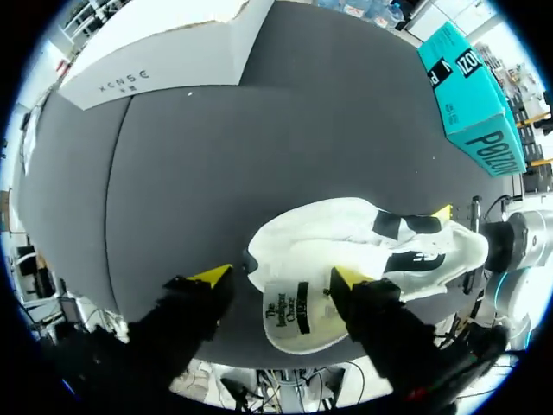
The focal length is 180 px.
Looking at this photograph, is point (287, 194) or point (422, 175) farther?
point (422, 175)

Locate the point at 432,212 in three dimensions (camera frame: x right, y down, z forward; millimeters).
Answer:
(249, 13, 220)

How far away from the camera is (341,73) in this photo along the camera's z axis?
21.1cm

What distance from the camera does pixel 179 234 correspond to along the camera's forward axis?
0.19 metres

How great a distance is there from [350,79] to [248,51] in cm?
15.4

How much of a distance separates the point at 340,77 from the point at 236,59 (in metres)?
0.15

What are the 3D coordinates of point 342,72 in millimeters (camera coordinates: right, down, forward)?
(95, -200, 211)

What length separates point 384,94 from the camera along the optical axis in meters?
0.22

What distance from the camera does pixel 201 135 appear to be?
19.2 cm

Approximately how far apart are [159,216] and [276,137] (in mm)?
169

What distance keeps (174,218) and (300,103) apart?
20.6 centimetres

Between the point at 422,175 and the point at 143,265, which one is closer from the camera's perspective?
the point at 143,265

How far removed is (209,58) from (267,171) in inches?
5.88

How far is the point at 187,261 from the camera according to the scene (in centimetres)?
18.6

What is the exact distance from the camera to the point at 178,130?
18.9cm

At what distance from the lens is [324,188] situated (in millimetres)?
203

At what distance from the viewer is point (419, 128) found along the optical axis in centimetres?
22.2

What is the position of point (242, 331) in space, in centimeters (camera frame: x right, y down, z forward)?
(-4.8, 16.3, 18.8)

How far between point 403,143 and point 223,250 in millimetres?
287

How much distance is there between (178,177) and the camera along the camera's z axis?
0.19 meters
